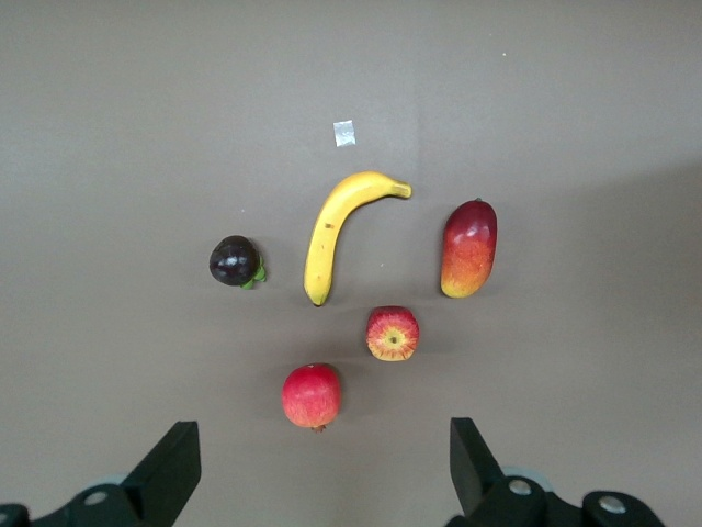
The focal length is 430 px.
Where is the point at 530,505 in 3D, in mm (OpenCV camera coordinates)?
(41, 55, 98)

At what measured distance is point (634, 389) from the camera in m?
0.574

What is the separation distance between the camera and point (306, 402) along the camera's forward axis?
20.41 inches

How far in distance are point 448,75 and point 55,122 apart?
499mm

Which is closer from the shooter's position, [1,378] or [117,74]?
[117,74]

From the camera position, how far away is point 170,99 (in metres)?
0.530

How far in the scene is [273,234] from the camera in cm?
55.5

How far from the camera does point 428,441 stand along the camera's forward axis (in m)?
0.597

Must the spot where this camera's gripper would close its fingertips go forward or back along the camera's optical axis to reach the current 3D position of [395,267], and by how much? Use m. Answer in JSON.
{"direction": "forward", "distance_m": 0.393}

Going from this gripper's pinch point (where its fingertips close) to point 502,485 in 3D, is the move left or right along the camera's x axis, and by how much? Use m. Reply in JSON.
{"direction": "right", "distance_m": 0.048}

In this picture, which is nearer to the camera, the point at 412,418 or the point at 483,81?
the point at 483,81

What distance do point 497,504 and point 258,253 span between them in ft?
1.538

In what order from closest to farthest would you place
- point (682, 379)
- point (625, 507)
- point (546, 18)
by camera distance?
point (625, 507) < point (546, 18) < point (682, 379)

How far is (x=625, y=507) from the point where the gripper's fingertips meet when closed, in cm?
10.0

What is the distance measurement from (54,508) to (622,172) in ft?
3.042

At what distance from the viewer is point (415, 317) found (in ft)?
1.861

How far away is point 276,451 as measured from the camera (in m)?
0.608

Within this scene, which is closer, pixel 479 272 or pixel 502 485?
pixel 502 485

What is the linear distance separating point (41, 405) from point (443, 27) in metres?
0.746

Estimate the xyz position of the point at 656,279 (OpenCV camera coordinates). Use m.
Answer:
(0.393, 0.014, 0.548)

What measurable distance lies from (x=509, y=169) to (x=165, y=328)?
50.1cm

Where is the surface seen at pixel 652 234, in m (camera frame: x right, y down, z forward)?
(0.381, -0.043, 0.539)

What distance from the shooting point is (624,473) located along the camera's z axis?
59.6cm

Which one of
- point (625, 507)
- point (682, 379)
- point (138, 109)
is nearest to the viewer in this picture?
point (625, 507)

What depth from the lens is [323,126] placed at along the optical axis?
530 mm

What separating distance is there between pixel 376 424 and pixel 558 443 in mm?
257

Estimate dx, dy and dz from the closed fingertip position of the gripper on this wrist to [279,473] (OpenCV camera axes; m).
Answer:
(-0.099, 0.236, 0.449)
